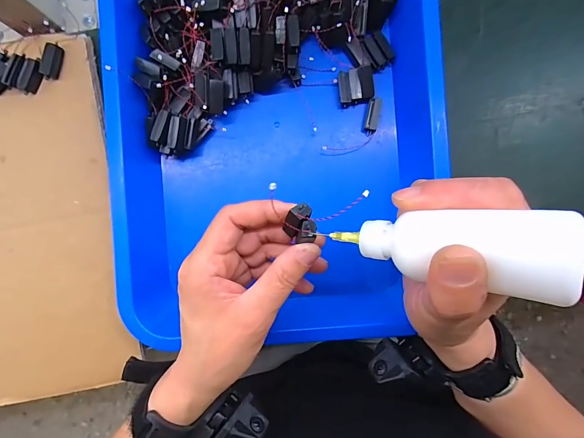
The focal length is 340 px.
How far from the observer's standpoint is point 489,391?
0.239 metres

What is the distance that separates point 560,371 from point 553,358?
0.050 meters

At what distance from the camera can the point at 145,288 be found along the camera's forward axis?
278mm

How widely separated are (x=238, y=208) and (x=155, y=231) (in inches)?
4.76

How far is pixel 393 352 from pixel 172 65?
0.289 metres

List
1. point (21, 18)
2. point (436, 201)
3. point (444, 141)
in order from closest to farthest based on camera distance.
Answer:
1. point (436, 201)
2. point (444, 141)
3. point (21, 18)

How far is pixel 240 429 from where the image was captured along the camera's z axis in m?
0.240

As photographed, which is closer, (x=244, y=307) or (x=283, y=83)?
(x=244, y=307)

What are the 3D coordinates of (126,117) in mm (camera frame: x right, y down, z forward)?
(-136, -84, 279)

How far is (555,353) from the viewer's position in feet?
3.417

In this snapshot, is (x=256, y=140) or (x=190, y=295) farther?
(x=256, y=140)

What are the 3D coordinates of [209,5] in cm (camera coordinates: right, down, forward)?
(-6.5, -17.0, 27.0)

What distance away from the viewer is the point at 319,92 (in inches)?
12.32

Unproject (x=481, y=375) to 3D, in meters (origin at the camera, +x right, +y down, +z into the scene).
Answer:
(0.128, 0.105, 0.229)

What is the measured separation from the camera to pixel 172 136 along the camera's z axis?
28.5 centimetres

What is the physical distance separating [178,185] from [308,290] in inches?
6.23

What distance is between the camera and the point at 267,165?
0.312 metres

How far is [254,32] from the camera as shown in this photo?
279mm

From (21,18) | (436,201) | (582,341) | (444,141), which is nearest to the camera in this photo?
(436,201)

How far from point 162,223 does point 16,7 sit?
0.225m

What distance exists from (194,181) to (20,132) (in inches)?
6.31

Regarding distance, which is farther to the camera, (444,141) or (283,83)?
(283,83)

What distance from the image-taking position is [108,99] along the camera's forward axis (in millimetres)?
273
